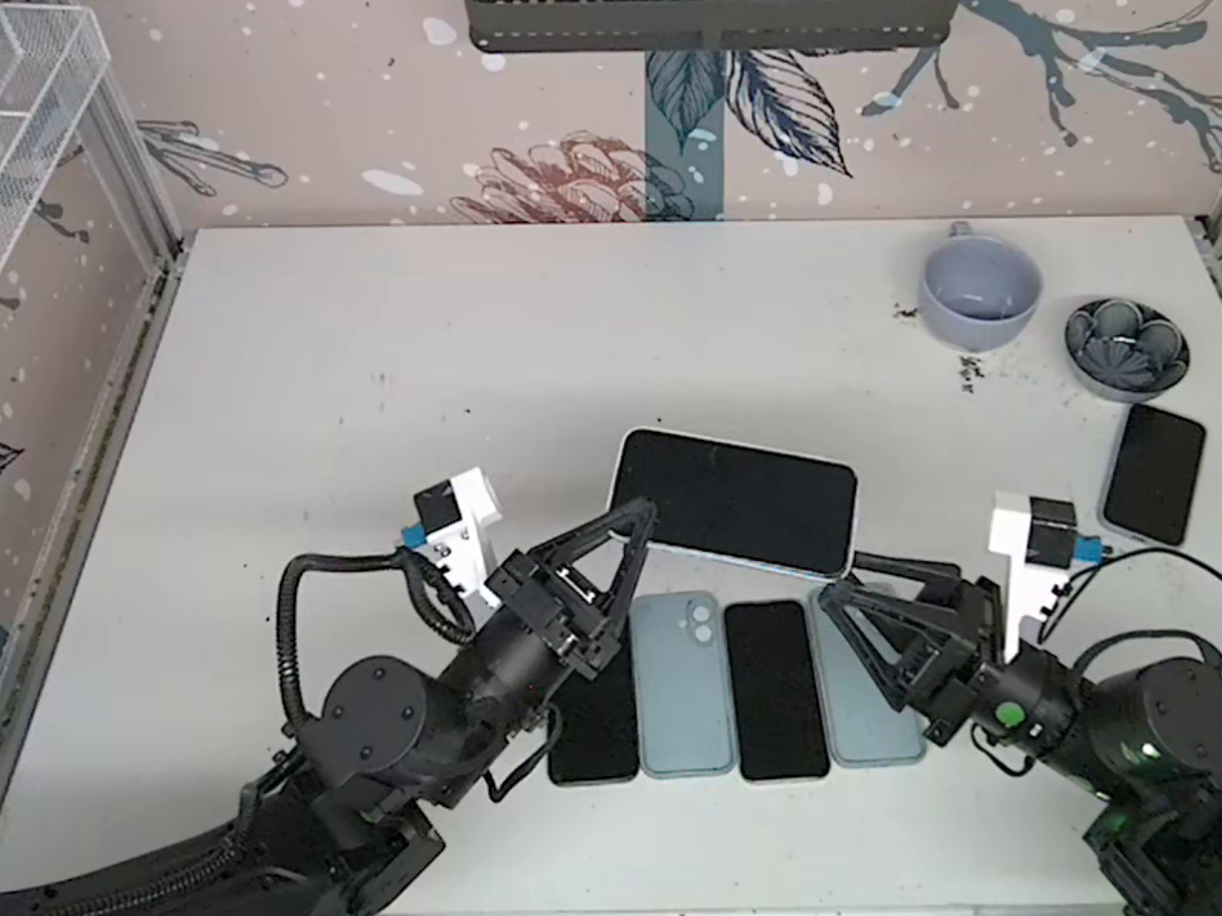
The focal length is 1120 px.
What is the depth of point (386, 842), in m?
0.606
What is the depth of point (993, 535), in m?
0.632
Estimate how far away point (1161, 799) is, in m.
0.612
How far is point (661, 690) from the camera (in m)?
0.898
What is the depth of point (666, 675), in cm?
90.8
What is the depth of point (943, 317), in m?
1.085
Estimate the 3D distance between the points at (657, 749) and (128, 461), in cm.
57.9
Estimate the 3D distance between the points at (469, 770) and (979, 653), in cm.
29.5
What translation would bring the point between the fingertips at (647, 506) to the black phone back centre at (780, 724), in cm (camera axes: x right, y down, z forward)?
10.6, 20.4, 19.6
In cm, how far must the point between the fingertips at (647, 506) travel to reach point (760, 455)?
7.7
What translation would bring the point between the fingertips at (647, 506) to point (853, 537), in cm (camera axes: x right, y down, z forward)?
12.3, 1.5, -2.0
